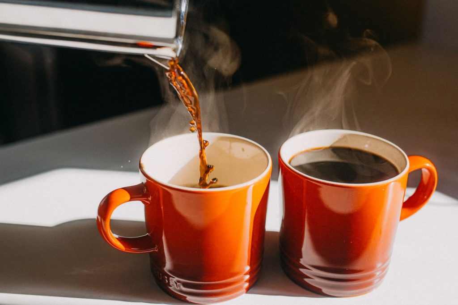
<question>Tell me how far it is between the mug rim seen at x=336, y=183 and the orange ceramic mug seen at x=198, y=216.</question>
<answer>3.5 in</answer>
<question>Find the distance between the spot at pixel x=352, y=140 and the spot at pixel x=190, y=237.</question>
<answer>5.8 in</answer>
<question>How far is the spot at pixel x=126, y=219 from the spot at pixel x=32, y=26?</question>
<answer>8.3 in</answer>
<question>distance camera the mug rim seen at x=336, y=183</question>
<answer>16.9 in</answer>
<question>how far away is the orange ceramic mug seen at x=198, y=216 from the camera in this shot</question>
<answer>16.8 in</answer>
